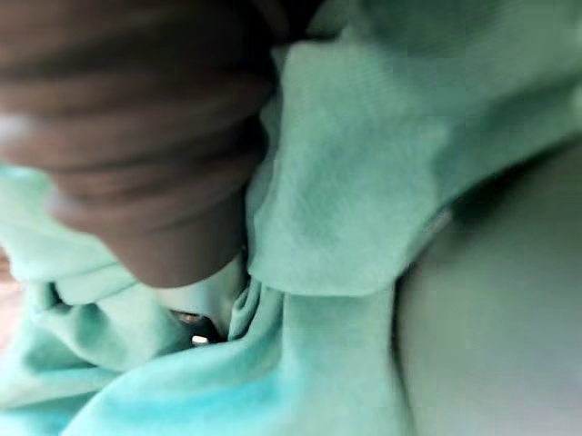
What is the distance between the camera and pixel (469, 386) (centimetres)? Leave out the unit. 6.9
Tell me if pixel (436, 153) is beyond 8.5 centimetres from the camera. Answer yes or no. No.
how far away is pixel (464, 333) from the camera in this shot
Report lengths in centimetres. Leave out the unit. 7.2
Compute the depth of pixel (571, 163) in camera coordinates. Report lengths in centimetres. Leave out the unit. 6.4
Quick check: how far is pixel (479, 172) from pixel (486, 256) (centimetres)? Leave out the unit. 2.2
